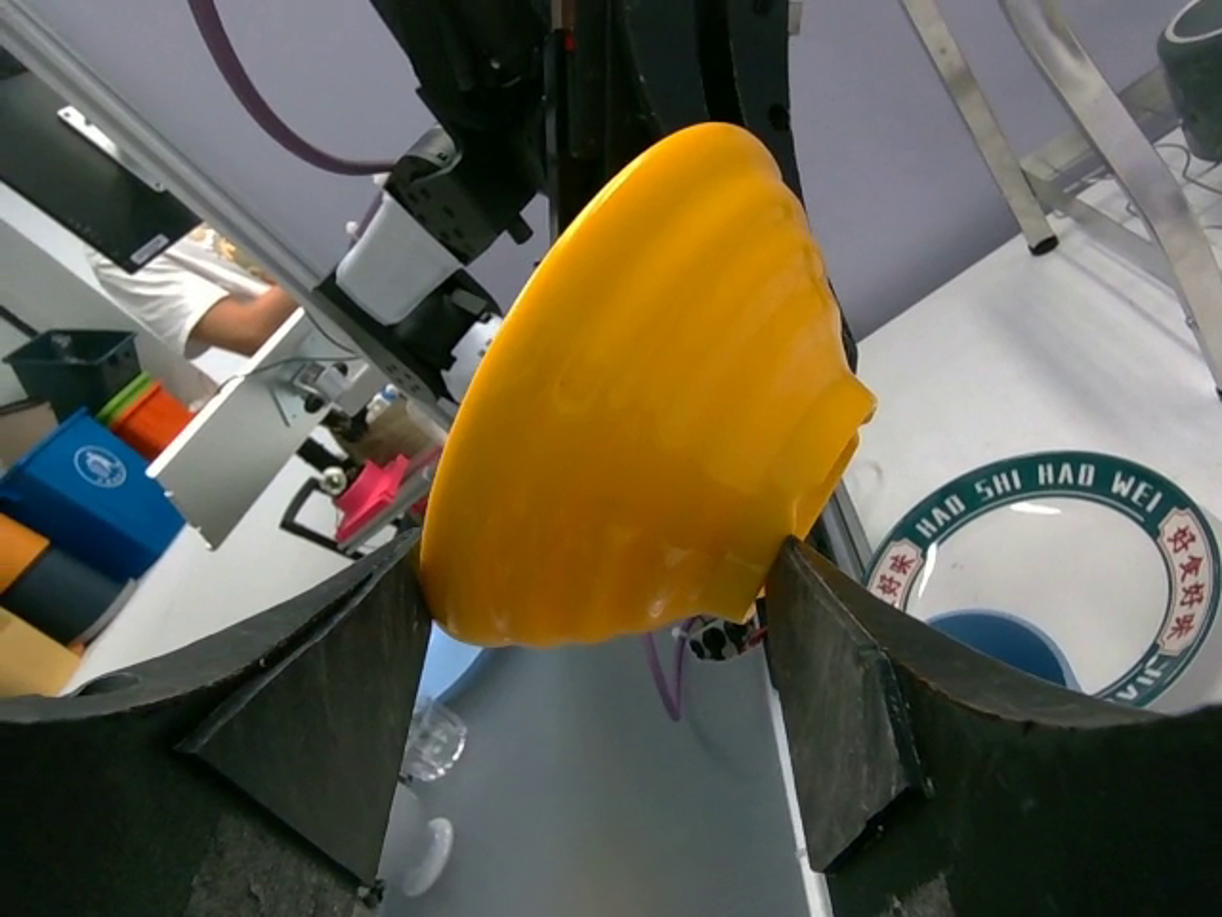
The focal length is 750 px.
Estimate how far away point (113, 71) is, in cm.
64.6
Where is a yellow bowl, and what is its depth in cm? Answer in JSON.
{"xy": [659, 419], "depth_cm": 11.8}
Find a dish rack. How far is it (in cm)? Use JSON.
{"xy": [1138, 191], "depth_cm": 38.6}
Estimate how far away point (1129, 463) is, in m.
0.435
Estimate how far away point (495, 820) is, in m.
0.641
